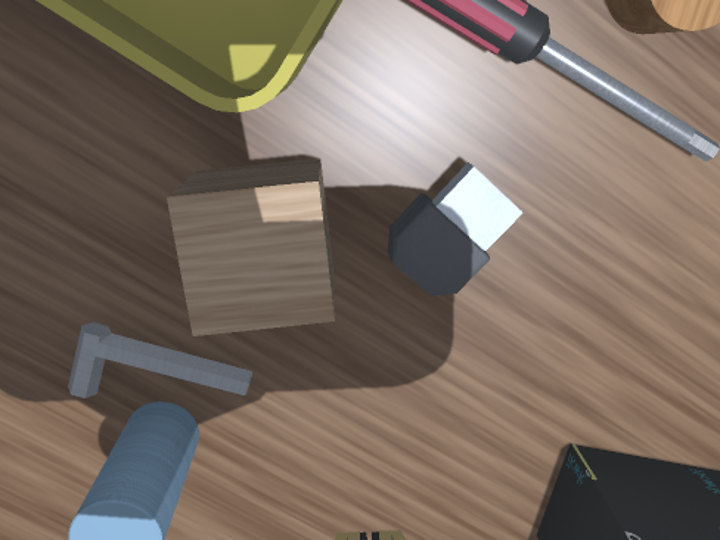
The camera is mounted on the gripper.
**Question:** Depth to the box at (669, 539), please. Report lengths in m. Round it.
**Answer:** About 0.19 m.

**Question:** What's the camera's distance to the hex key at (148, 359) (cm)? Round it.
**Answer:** Close to 21 cm.

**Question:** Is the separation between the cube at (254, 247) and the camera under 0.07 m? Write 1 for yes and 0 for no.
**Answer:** 0

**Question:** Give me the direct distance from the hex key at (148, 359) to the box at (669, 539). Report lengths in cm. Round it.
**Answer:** The distance is about 17 cm.

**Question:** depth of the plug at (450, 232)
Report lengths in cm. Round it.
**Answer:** Roughly 19 cm.

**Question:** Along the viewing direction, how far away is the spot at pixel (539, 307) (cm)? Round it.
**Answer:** The spot at pixel (539, 307) sits about 22 cm away.

